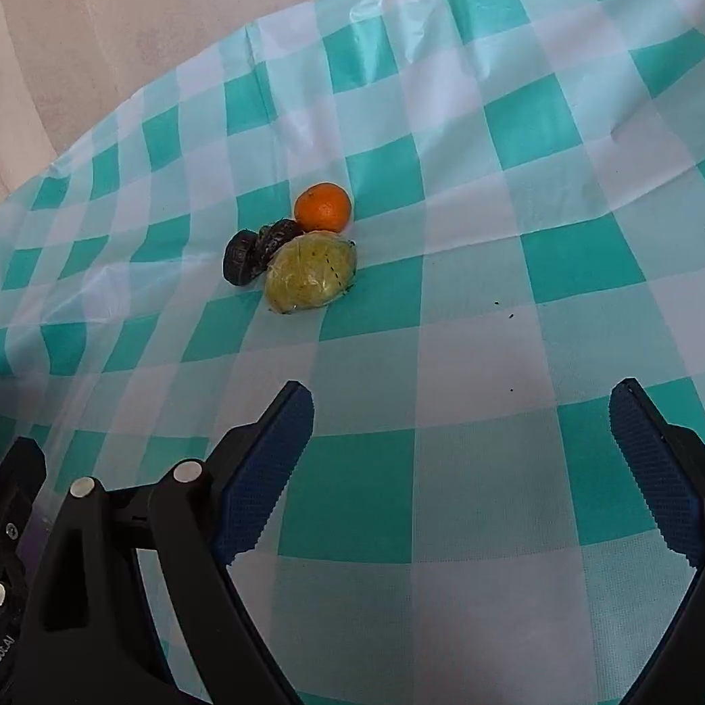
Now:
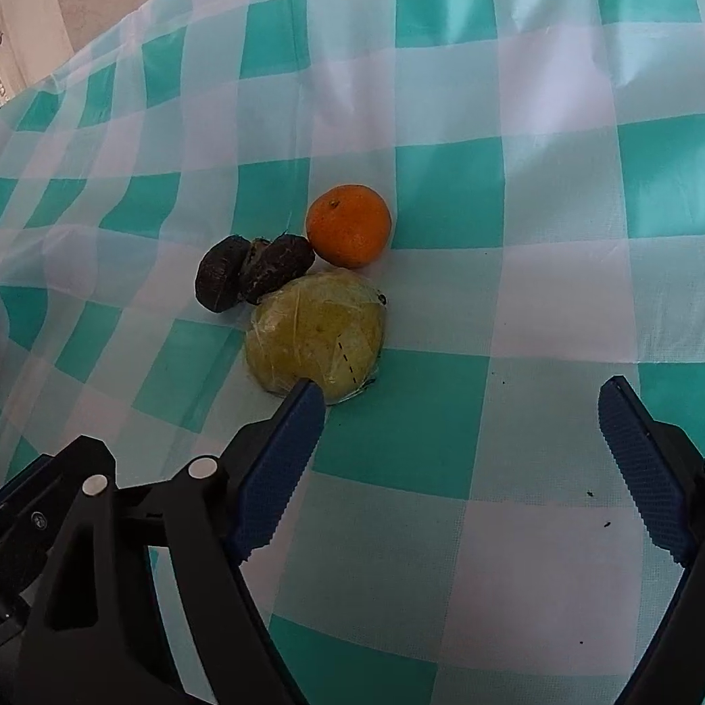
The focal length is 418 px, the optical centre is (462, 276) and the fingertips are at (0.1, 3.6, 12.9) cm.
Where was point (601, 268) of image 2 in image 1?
[488, 191]
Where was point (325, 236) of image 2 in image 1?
[308, 214]
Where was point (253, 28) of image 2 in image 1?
[231, 98]
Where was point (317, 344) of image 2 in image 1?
[314, 262]
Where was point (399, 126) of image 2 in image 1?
[345, 144]
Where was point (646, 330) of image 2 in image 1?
[522, 216]
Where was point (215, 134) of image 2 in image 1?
[214, 179]
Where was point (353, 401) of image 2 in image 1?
[340, 300]
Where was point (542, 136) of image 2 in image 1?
[437, 125]
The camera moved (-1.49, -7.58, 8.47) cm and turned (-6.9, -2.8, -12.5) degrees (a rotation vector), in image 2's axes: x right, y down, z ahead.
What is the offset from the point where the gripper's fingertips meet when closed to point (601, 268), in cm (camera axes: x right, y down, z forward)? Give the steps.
Same point in image 1: (488, 191)
Lens distortion: small
Corrected for the turn = (488, 191) rotated by (6.9, 2.8, 12.5) degrees = (534, 147)
Parallax in y = 147 − 268 = -121 px
Pixels from centre = 147 − 276 = -129 px
Depth = (focal length × move down − pixels from centre × move ahead) / parallax = (418 × (-7.58) − (-129) × 8.47) / (-121) = (-3168.44 − (-1092.63)) / (-121) = -2075.81 / (-121) = 17.2 cm
Right of the camera ≈ 5.9 cm
Down from the camera ≈ -0.3 cm
Offset = (right, down, depth) − fingertips = (5.9, -0.3, 17.2) − (0.1, 3.6, 12.9) = (5.8, -3.9, 4.3) cm
If I closed now, would that point be between the fingertips? no
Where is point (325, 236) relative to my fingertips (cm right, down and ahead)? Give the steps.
Same point in image 1: (308, 214)
Lens distortion: small
Corrected for the turn = (308, 214) rotated by (6.9, 2.8, 12.5) degrees = (349, 133)
Parallax in y = 133 − 236 = -103 px
Pixels from centre = 133 − 276 = -143 px
Depth = (focal length × move down − pixels from centre × move ahead) / parallax = (418 × (-7.58) − (-143) × 8.47) / (-103) = (-3168.44 − (-1211.21)) / (-103) = -1957.23 / (-103) = 19.0 cm
Right of the camera ≈ -6.5 cm
Down from the camera ≈ -1.9 cm
Offset = (right, down, depth) − fingertips = (-6.5, -1.9, 19.0) − (0.1, 3.6, 12.9) = (-6.6, -5.5, 6.1) cm
If I closed now, would that point be between the fingertips? no
